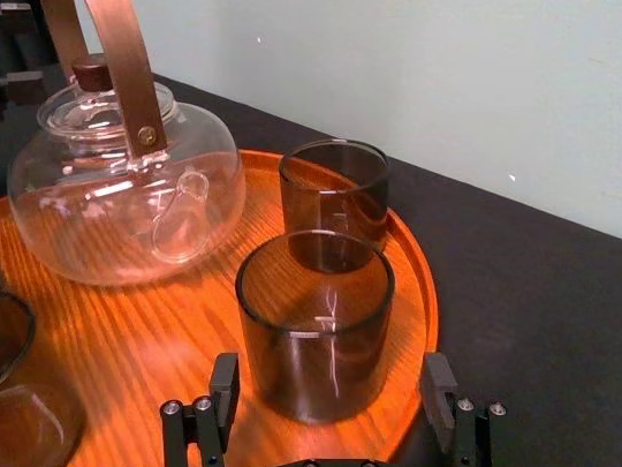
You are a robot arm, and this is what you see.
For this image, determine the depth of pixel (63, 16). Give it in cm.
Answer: 28.6 centimeters.
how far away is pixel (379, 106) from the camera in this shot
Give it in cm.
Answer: 41.5 centimeters.
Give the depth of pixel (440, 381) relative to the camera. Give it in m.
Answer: 0.160 meters.
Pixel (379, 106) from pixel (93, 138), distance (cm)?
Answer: 25.7 centimeters.
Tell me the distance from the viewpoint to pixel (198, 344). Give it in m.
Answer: 0.243 meters.
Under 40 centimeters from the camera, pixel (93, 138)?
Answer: Yes.
